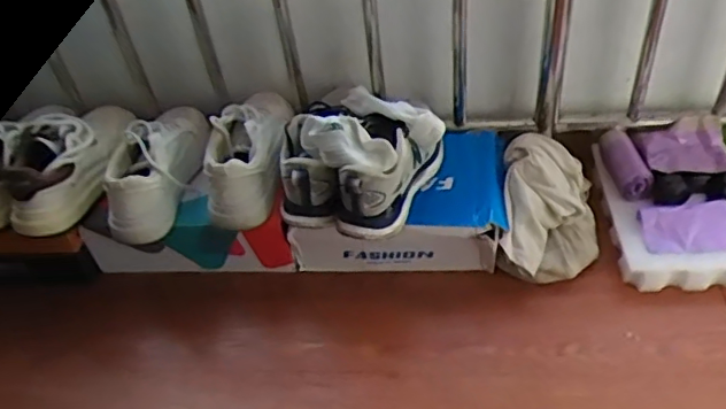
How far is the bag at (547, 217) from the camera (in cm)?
99.9
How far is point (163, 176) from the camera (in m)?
0.958
